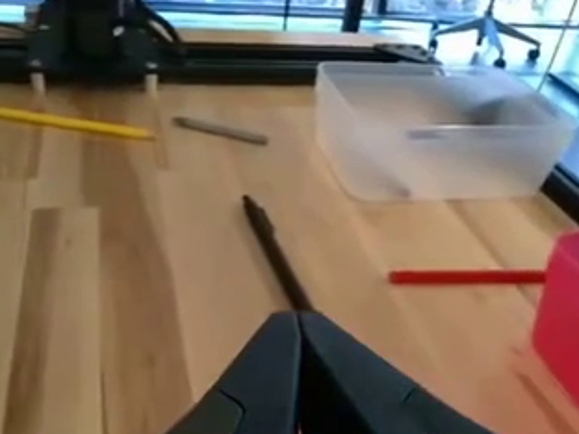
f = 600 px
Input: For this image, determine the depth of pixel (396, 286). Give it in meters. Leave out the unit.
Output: 0.385
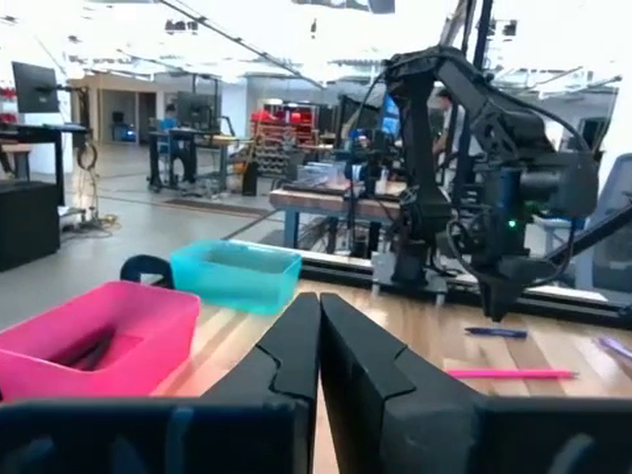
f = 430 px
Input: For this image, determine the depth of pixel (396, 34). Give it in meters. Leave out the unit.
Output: 4.718
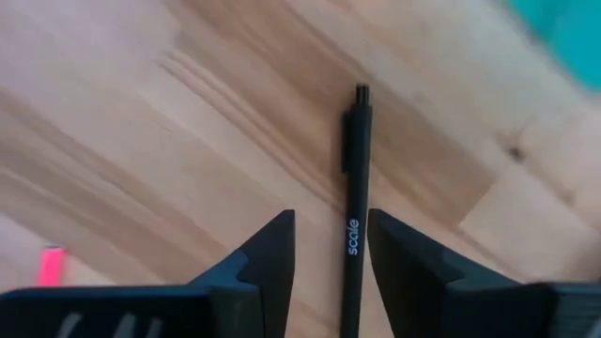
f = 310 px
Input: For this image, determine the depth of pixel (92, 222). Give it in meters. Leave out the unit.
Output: 0.151
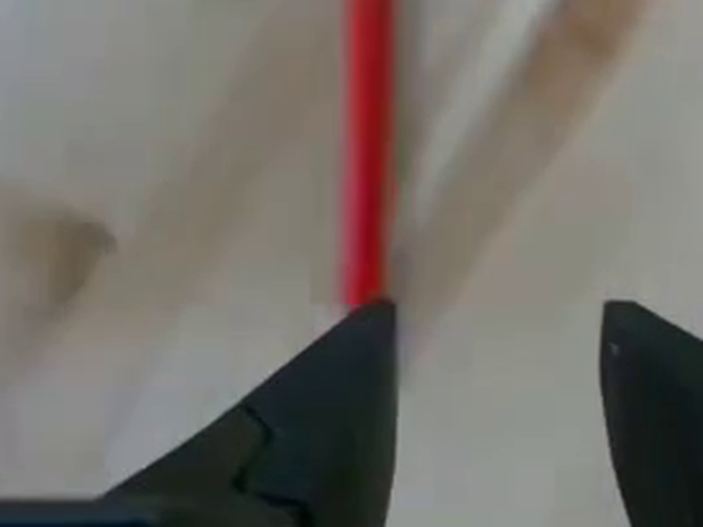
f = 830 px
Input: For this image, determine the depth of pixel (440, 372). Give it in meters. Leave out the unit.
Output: 0.155
